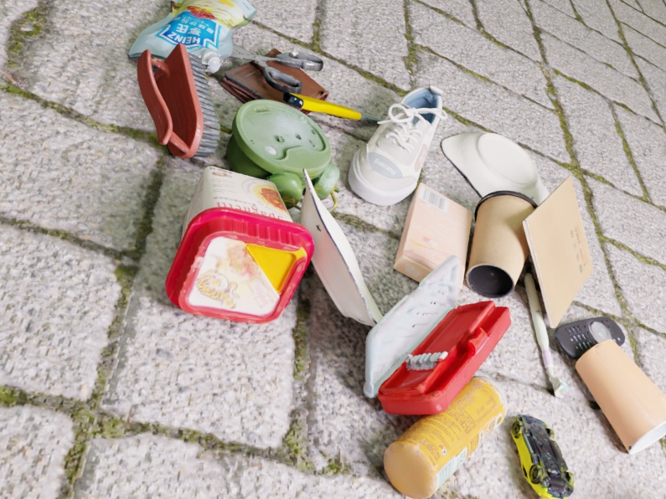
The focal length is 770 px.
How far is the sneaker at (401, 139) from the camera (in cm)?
102.0
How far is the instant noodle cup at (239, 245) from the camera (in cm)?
73.1
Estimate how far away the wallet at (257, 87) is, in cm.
99.6
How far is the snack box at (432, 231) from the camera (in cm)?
96.3
